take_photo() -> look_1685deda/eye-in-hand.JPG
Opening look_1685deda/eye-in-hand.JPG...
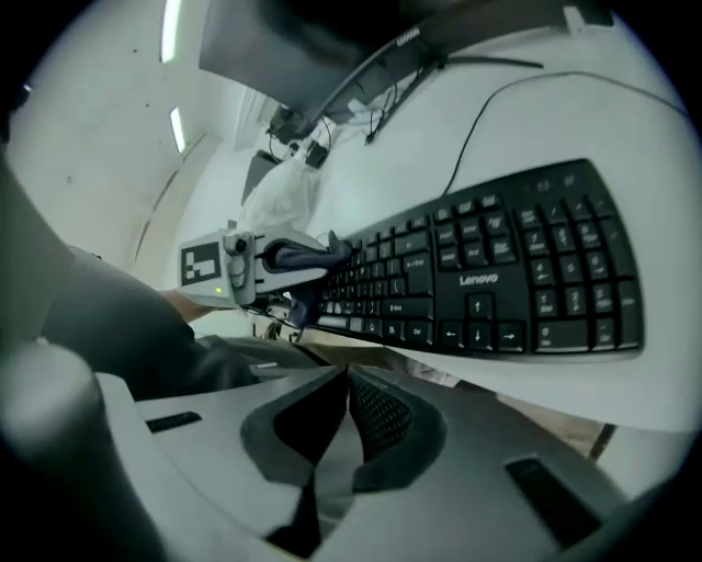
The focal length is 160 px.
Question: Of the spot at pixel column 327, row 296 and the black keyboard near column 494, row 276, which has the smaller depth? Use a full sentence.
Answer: Of the spot at pixel column 327, row 296 and the black keyboard near column 494, row 276, the lower depth value goes to the black keyboard near column 494, row 276.

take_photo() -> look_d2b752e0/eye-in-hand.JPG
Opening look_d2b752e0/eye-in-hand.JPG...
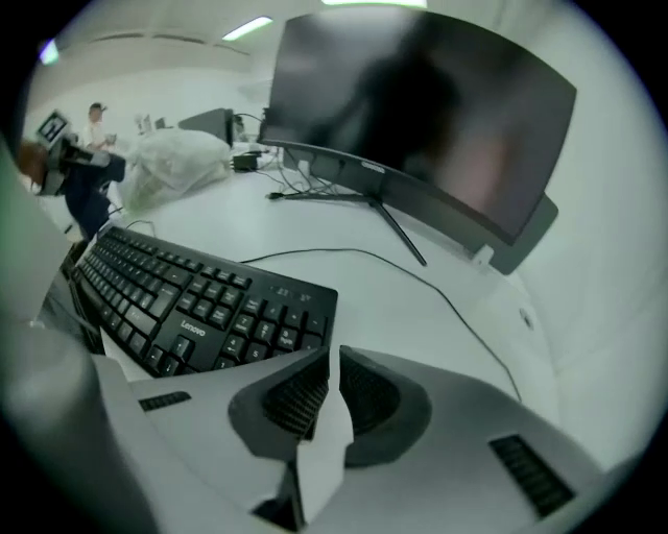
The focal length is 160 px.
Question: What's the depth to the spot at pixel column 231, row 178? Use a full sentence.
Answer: Measured from the camera, the spot at pixel column 231, row 178 is 393 mm away.

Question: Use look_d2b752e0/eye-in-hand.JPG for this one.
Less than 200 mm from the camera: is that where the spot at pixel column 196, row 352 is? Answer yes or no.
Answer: Yes

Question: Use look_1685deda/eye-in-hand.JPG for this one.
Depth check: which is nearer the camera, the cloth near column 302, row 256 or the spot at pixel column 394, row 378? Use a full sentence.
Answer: Comparing the cloth near column 302, row 256 with the spot at pixel column 394, row 378, the nearer to the camera is the spot at pixel column 394, row 378.

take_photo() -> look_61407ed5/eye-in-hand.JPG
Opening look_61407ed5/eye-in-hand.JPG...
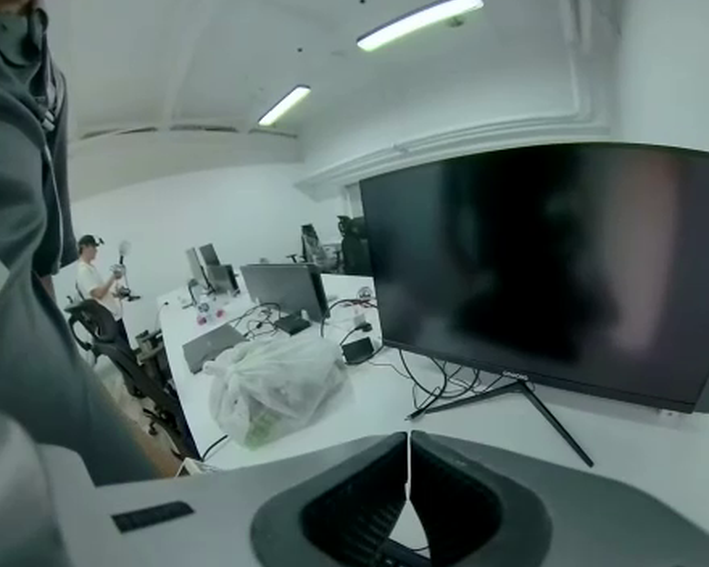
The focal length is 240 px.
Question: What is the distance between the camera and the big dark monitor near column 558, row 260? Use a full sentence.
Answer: The picture puts the big dark monitor near column 558, row 260 at a depth of 253 mm.

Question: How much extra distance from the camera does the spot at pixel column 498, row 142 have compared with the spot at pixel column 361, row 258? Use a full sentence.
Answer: Compared with the spot at pixel column 361, row 258, the spot at pixel column 498, row 142 is farther from the lens by 409 mm.

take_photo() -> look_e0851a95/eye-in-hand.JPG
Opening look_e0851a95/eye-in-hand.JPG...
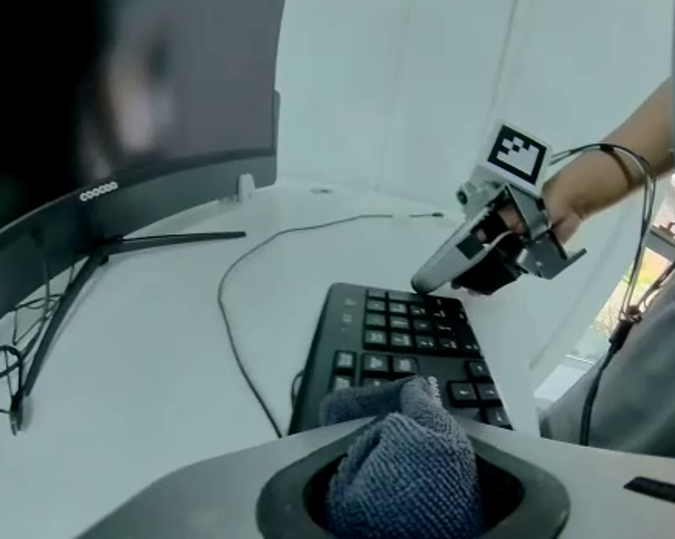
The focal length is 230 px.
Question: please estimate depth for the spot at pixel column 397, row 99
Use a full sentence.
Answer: Measured from the camera, the spot at pixel column 397, row 99 is 591 mm away.

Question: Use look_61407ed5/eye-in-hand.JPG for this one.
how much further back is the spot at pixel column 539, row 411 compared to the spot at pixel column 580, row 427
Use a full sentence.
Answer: Along the optical axis, the spot at pixel column 539, row 411 lies beyond the spot at pixel column 580, row 427 by 73 mm.

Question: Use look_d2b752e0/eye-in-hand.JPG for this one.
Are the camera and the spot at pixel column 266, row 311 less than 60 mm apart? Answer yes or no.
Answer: No

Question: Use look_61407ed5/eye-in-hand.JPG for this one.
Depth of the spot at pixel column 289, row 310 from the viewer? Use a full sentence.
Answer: The depth of the spot at pixel column 289, row 310 is 1172 mm.

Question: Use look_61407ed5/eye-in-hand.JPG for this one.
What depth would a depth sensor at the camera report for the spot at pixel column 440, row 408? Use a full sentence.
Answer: Looking through the camera, the spot at pixel column 440, row 408 is about 439 mm away.

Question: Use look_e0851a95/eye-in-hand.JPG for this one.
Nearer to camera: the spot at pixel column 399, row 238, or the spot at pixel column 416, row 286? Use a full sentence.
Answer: From the camera's viewpoint, the closer of the spot at pixel column 399, row 238 and the spot at pixel column 416, row 286 is the spot at pixel column 416, row 286.

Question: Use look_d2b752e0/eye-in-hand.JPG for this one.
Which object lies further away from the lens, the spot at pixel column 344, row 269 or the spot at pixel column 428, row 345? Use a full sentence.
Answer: Comparing the spot at pixel column 344, row 269 with the spot at pixel column 428, row 345, the object at greater depth is the spot at pixel column 344, row 269.

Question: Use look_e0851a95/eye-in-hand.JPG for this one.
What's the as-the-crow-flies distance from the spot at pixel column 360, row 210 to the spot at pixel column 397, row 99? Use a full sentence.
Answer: The Euclidean distance from the spot at pixel column 360, row 210 to the spot at pixel column 397, row 99 measures 383 mm.

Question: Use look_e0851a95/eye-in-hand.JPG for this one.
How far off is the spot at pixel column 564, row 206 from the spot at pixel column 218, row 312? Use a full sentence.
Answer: The segment joining the spot at pixel column 218, row 312 and the spot at pixel column 564, row 206 has a length of 359 mm.

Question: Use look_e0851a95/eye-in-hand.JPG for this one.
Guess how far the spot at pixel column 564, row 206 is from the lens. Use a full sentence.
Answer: The depth at the spot at pixel column 564, row 206 is 166 mm.

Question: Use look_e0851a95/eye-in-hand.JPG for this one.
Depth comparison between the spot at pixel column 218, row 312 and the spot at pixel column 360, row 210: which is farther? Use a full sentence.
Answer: From the camera's viewpoint, the farther of the spot at pixel column 218, row 312 and the spot at pixel column 360, row 210 is the spot at pixel column 360, row 210.

